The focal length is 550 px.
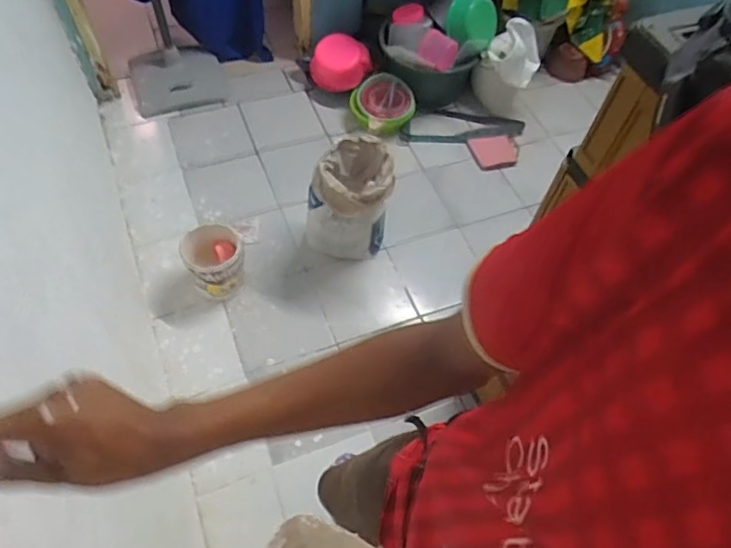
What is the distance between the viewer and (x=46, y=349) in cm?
155.1

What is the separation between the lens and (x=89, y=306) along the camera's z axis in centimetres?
163.7

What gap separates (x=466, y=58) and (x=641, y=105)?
1.553m

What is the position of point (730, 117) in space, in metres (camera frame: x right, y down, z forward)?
(0.152, -0.065, 0.229)

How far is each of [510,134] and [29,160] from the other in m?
1.857

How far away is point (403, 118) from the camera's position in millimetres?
2327

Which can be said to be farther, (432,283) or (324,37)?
(324,37)

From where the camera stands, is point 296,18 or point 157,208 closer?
point 157,208

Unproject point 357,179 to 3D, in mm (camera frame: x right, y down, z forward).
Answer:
(-25, -290, 1704)

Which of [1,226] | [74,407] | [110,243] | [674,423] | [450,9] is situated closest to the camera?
[674,423]

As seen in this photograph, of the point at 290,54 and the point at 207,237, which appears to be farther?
the point at 290,54

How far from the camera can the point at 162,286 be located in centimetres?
182.5

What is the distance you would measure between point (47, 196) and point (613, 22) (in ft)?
7.809

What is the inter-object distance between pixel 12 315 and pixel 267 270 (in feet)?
2.409

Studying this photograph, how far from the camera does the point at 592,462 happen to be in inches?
10.79

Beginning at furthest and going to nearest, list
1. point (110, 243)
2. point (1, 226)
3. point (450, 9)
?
point (450, 9) → point (110, 243) → point (1, 226)

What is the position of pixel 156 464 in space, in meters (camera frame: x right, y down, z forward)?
(-0.155, 0.142, 0.412)

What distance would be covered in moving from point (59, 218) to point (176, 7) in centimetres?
104.7

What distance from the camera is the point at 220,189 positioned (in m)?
2.090

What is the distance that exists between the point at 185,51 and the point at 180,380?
1.466 metres

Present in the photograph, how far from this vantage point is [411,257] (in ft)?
6.635

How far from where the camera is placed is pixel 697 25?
28.81 inches

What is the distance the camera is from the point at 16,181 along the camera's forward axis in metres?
1.739
